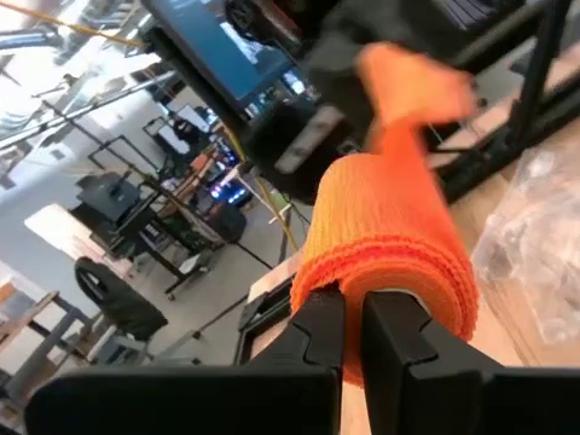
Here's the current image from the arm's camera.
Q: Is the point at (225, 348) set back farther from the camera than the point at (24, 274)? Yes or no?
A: no
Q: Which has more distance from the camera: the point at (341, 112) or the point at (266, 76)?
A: the point at (266, 76)
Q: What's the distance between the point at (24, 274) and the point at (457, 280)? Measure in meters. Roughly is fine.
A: 5.4 m
